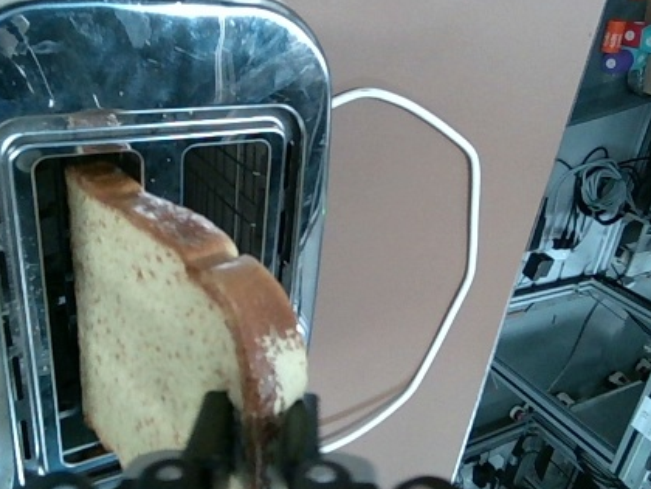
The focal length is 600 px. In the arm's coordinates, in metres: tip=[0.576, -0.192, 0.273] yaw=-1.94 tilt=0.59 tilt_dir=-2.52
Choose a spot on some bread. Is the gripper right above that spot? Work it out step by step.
Bread: pixel (168, 350)
Where the gripper would land: (70, 150)
Offset right in the picture ≈ -0.015 m, ignoring height (the point only appears right of the landing spot because of the viewpoint)
Offset up in the picture ≈ 0.010 m, ignoring height (the point only appears below the landing spot because of the viewpoint)
Picture right, in the arm's axes = (cos(yaw), sin(yaw)) = (cos(-1.94), sin(-1.94)) = (-0.361, -0.933)
Picture up, in the arm's axes = (-sin(yaw), cos(yaw)) = (0.933, -0.361)
Move = offset right × picture right + offset up × picture up = -0.015 × (-0.361, -0.933) + 0.010 × (0.933, -0.361) = (0.015, 0.010) m
Target = tip + move = (0.576, -0.192) + (0.015, 0.010) = (0.591, -0.182) m
Distance to move = √(0.015² + 0.010²) = 0.018 m
Lined up (within 0.02 m)? 0.018 < 0.02, so yes
